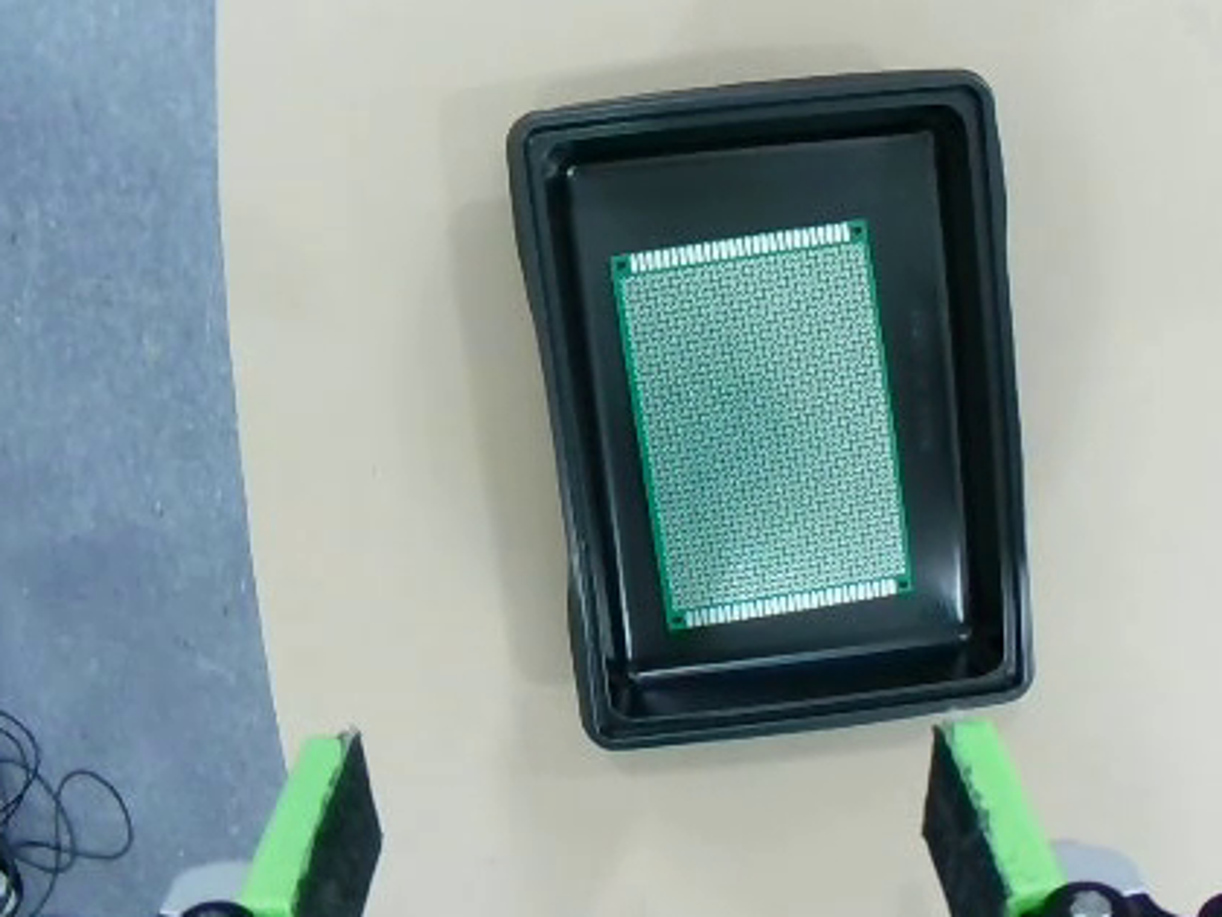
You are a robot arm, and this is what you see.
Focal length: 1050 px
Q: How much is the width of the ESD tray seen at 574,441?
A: 0.134 m.
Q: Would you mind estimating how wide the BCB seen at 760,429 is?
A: 0.080 m.
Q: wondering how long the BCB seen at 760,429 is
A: 0.120 m.
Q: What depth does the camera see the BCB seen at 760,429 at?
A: 0.324 m.
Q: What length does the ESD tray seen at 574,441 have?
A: 0.191 m.
